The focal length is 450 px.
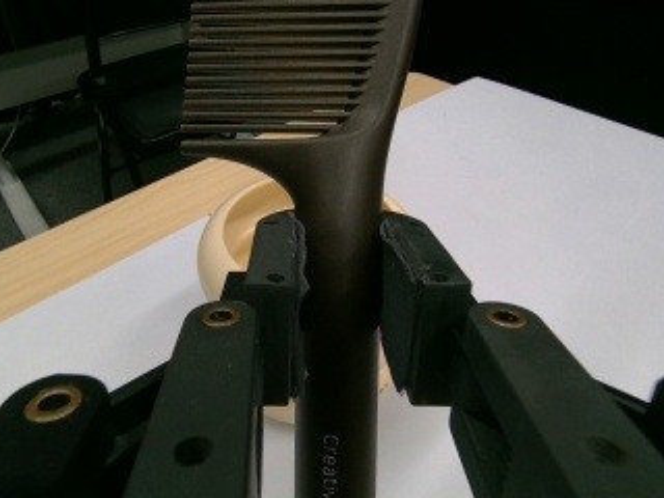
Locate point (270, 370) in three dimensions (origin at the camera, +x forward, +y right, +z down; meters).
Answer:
(0.080, -0.011, 0.022)

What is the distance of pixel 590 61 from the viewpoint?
100.7 centimetres

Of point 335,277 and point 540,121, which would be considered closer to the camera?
point 335,277

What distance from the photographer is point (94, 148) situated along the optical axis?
164.0cm

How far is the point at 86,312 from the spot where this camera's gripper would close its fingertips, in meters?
0.237

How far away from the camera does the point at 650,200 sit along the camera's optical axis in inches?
15.49

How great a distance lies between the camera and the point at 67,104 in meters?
1.775

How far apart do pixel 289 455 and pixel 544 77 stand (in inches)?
44.93

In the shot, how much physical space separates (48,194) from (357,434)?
1.650 m

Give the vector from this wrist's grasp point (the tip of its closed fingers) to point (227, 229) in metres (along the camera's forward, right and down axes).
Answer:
(0.099, -0.053, -0.011)

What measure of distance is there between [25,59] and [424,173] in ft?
4.690

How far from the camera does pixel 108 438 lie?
61 mm

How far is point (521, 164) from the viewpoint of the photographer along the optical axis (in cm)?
42.5

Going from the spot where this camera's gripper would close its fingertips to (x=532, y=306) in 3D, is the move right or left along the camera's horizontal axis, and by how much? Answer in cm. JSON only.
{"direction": "right", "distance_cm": 12.7}

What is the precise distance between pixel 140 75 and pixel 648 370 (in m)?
1.128

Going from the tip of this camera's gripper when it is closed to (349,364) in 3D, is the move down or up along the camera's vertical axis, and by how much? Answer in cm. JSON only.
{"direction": "down", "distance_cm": 2.3}

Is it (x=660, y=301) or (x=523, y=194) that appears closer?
(x=660, y=301)

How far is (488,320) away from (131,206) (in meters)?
0.382

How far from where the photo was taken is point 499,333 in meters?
0.070

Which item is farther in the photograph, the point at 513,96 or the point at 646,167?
the point at 513,96

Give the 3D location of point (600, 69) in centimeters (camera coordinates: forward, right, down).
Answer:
(99.9, 57.9, -38.8)

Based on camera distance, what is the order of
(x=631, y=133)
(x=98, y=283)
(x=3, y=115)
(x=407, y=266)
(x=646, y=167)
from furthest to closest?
(x=3, y=115)
(x=631, y=133)
(x=646, y=167)
(x=98, y=283)
(x=407, y=266)

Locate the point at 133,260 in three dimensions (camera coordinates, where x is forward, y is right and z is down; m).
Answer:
(0.317, -0.143, 0.008)

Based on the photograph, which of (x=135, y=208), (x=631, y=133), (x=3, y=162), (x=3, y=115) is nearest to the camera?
(x=135, y=208)

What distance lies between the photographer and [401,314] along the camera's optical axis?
0.087 m

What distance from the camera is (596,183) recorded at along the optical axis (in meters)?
0.407

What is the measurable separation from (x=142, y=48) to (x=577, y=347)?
1.377 meters
